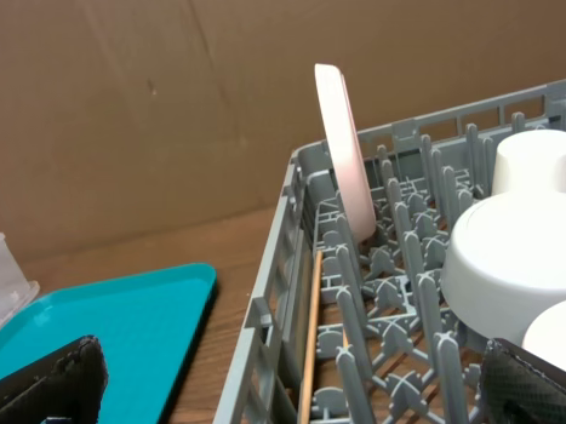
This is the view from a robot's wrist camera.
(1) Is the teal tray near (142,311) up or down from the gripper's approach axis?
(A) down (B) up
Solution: (A)
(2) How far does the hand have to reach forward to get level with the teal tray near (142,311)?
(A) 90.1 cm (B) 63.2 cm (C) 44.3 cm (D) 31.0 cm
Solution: (D)
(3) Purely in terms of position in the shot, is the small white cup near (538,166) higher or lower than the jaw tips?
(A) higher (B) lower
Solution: (A)
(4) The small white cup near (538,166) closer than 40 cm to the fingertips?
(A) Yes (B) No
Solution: (A)
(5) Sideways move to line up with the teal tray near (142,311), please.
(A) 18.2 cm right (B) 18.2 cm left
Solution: (B)
